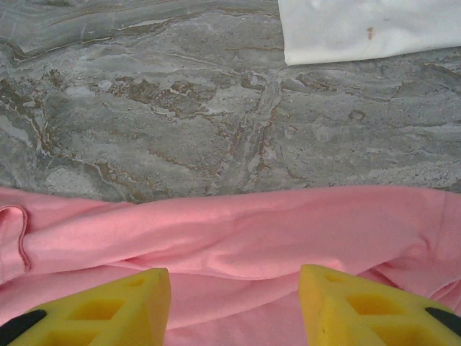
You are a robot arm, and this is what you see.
Q1. how much to nudge the hand left or right for the pink cloth at (x=238, y=231)
Tell me briefly.
A1. 0.5 cm right, roughly.

Q2. fingertips to the pink cloth at (x=238, y=231), forward component along the tool axis only? Tell me briefly.
A2. Roughly 11.6 cm.

